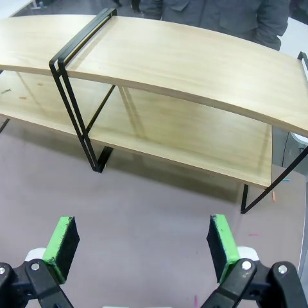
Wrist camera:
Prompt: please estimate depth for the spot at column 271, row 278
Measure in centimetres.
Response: The spot at column 271, row 278 sits 8.7 centimetres from the camera.

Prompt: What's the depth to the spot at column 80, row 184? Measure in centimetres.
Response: The depth of the spot at column 80, row 184 is 59.5 centimetres.

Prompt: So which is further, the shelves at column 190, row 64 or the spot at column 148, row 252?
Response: For the shelves at column 190, row 64 versus the spot at column 148, row 252, the deeper object is the spot at column 148, row 252.

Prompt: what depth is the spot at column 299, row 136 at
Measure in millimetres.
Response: Relative to the camera, the spot at column 299, row 136 sits at a depth of 687 millimetres.

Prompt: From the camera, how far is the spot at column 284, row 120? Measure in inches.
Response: The range from the camera to the spot at column 284, row 120 is 11.4 inches.

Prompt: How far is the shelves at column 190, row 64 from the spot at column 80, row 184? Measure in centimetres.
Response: The spot at column 80, row 184 lies at a distance from the shelves at column 190, row 64 of about 42.2 centimetres.

